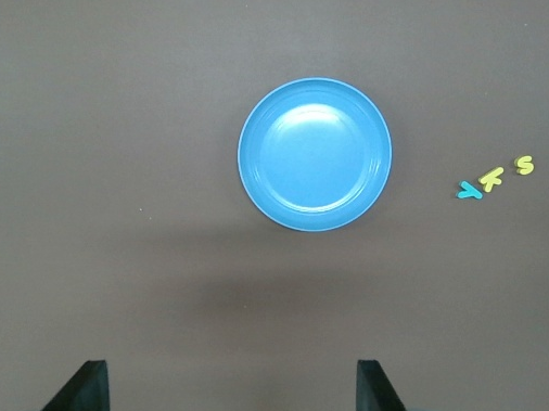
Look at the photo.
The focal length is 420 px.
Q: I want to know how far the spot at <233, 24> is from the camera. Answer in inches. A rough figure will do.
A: 21 in from the camera.
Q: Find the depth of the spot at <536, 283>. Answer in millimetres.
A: That's 602 mm.
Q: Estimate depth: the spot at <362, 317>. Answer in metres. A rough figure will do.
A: Maybe 0.61 m.
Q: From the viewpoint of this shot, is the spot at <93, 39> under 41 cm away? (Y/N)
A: N
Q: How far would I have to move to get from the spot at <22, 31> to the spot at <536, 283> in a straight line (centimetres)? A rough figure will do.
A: Around 78 cm.
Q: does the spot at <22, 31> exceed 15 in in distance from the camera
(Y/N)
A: Y
